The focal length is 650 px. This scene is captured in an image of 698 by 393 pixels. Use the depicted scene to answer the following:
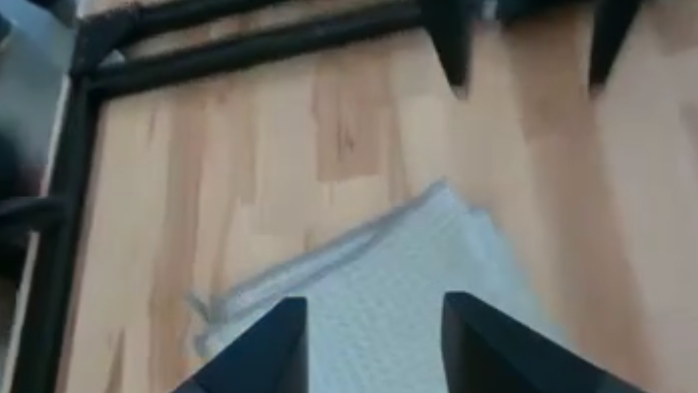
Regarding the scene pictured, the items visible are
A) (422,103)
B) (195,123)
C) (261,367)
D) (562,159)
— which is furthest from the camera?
(195,123)

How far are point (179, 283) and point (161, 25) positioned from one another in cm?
22.3

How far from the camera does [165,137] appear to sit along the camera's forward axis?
1.593 ft

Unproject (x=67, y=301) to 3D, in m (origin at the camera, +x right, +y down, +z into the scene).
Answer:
(-0.198, 0.074, 0.442)

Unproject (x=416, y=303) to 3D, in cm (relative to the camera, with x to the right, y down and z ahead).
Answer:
(3.7, 6.1, 37.2)

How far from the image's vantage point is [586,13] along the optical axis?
435 mm

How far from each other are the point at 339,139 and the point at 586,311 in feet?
0.621

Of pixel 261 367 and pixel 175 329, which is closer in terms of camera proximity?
pixel 261 367

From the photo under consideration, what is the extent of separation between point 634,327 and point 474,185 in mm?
119

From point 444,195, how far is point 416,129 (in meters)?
0.056

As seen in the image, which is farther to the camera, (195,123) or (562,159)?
(195,123)

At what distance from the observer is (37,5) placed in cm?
198.4

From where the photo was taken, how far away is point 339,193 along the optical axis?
42.4 centimetres

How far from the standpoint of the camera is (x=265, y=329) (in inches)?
3.57

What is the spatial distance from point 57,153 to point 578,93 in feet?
1.230

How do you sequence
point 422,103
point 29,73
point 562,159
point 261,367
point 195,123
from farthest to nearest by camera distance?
point 29,73 > point 195,123 > point 422,103 > point 562,159 > point 261,367

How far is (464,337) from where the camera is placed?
0.306ft

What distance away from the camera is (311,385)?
0.365 meters

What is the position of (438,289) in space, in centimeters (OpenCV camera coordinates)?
(5.0, 5.3, 37.2)

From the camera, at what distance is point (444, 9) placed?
181 mm

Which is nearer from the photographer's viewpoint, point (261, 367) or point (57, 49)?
point (261, 367)

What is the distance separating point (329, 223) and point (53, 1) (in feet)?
6.247

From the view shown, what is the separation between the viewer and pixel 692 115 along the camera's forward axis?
385 millimetres
